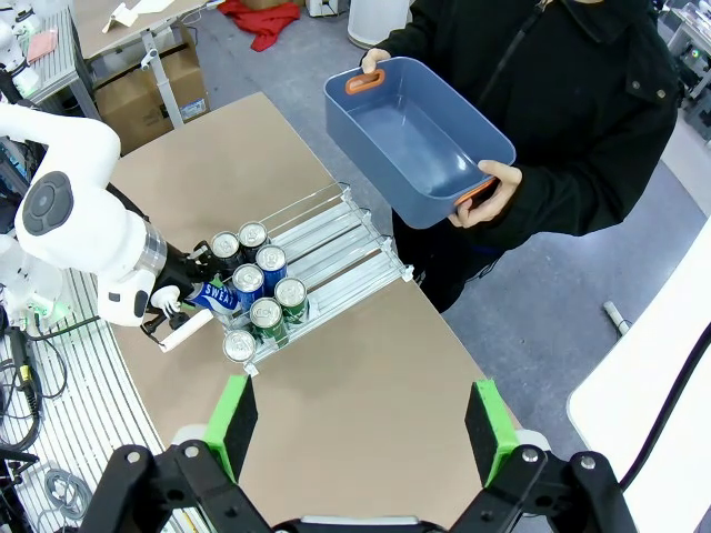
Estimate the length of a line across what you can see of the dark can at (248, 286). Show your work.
Physical span ≈ 4.6 cm
Opposite edges: (236, 291), (263, 282)
Apparent span = √((263 − 236)² + (291 − 282)²) = 28 px
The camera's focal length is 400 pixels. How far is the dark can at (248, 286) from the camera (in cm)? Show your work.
Depth = focal length × physical span ÷ apparent span = 400 × 4.6 ÷ 28 = 65.7 cm
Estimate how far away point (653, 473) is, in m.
0.662
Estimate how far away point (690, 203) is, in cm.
221.2
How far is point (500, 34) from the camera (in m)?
0.531
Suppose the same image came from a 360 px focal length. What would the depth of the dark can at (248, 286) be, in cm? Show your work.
Depth = focal length × physical span ÷ apparent span = 360 × 4.6 ÷ 28 = 59.1 cm
